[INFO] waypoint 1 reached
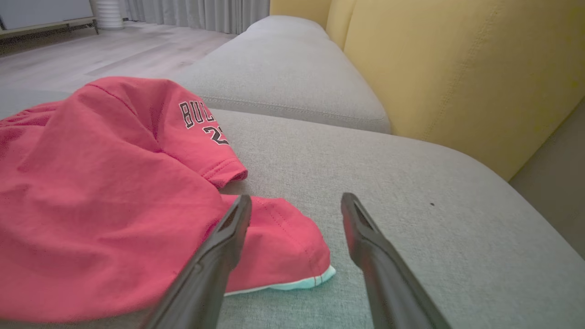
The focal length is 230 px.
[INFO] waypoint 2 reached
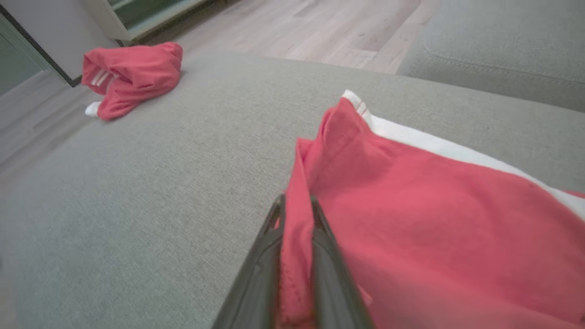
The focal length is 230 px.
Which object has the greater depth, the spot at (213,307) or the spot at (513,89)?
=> The spot at (513,89) sits farther back.
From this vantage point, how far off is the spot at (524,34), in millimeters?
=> 308 mm.
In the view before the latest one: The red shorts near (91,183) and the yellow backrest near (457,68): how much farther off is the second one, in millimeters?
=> Roughly 286 mm farther from the camera.
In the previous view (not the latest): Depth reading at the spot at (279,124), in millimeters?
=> Approximately 331 mm.
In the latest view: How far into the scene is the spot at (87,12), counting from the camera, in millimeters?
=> 1459 mm from the camera.
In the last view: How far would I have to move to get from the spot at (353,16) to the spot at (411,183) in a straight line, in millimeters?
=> Straight line: 1514 mm.
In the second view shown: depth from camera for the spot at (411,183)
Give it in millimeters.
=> 152 mm from the camera.
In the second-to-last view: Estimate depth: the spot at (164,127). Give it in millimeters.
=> 187 mm, roughly.
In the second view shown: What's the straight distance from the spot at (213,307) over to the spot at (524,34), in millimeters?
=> Roughly 524 mm.
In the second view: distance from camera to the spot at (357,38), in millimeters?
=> Somewhere near 1125 mm.
